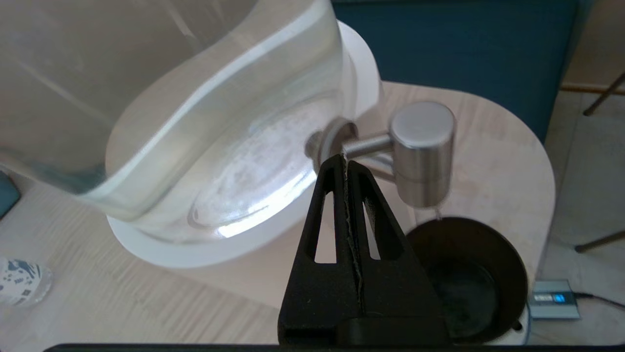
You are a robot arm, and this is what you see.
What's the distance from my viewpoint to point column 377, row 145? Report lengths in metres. around 0.130m
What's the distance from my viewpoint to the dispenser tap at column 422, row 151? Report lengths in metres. around 0.116m
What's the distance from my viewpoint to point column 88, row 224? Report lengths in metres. around 0.600m
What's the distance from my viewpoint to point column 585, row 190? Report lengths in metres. around 0.998m
